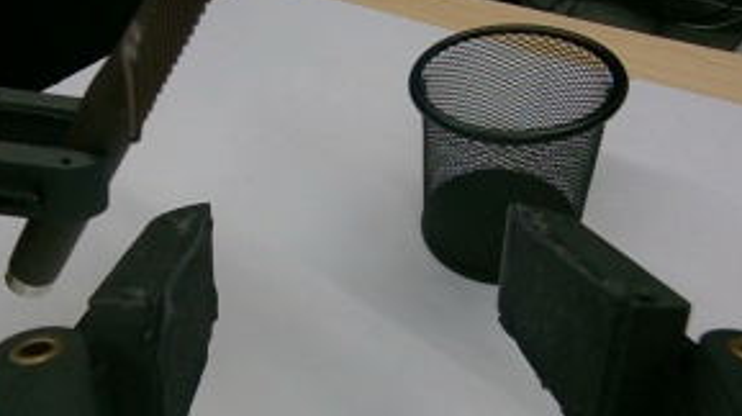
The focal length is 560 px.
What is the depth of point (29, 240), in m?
0.192
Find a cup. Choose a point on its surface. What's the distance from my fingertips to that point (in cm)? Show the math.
Where the fingertips would meet: at (353, 252), depth: about 11.2 cm
Cup: at (517, 86), depth: about 27.7 cm
Ahead = object depth - fingertip depth = 27.7 - 11.2 = 16.5 cm
Right of the fingertips: about 9.5 cm
Down from the fingertips: about -7.1 cm
Total distance = sqrt(ahead^2 + right^2 + down^2) = sqrt(16.5^2 + 9.5^2 + (-7.1)^2) = 20.3 cm
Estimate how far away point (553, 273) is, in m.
0.083
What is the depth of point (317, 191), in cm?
35.3
